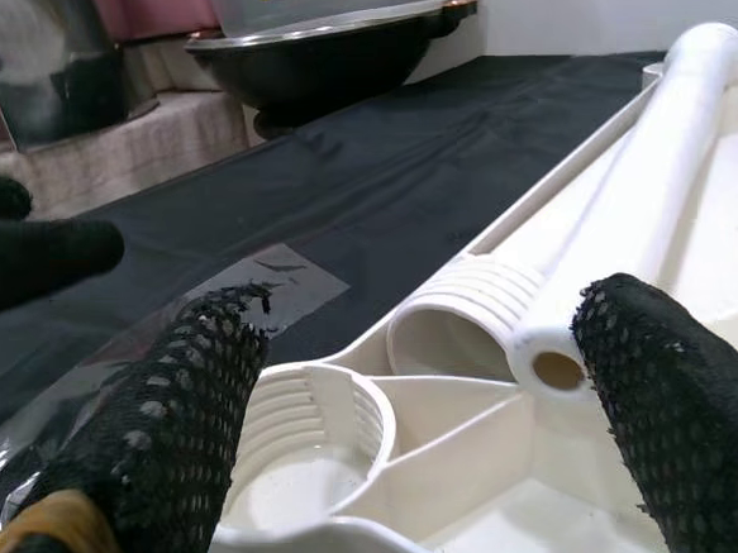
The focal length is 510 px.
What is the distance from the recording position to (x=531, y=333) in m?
0.117

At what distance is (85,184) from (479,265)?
634 millimetres

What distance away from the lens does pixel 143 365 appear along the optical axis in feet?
0.243

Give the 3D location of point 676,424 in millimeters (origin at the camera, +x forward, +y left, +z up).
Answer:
(70, -42, -20)

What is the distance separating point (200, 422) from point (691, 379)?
0.218 feet

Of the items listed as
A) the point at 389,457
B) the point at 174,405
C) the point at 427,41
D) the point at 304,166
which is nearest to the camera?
the point at 174,405

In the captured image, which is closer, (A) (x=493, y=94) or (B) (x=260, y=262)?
(B) (x=260, y=262)

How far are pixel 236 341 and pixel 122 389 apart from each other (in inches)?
0.85

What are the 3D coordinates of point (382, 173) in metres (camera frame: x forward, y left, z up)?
(0.381, -0.010, 0.076)

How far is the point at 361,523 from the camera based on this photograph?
0.308 ft

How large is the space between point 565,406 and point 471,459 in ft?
0.091

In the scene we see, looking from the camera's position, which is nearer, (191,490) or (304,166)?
(191,490)

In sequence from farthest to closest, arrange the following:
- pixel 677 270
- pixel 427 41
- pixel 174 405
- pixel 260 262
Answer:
pixel 427 41 > pixel 260 262 > pixel 677 270 > pixel 174 405

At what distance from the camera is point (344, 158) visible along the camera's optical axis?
0.426 m

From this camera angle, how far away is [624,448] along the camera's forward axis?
84mm

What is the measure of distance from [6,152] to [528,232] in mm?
622

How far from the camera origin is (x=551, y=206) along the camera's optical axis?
0.696 ft

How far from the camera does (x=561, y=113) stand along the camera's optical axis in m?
0.449

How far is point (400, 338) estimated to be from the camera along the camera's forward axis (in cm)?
15.5

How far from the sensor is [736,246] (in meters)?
0.223

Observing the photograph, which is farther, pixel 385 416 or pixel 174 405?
pixel 385 416

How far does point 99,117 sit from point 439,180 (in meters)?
0.506

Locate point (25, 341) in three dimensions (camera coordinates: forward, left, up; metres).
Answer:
(0.255, 0.169, -0.032)
